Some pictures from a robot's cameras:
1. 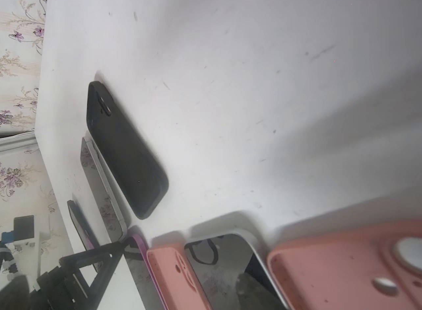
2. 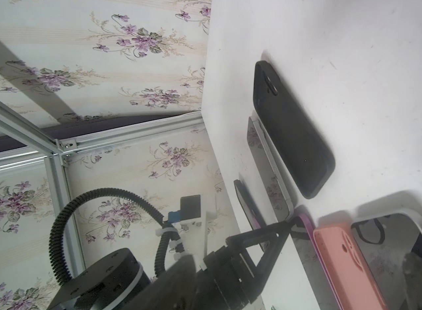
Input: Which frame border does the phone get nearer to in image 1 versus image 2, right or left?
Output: left
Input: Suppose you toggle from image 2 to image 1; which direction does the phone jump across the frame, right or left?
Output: left
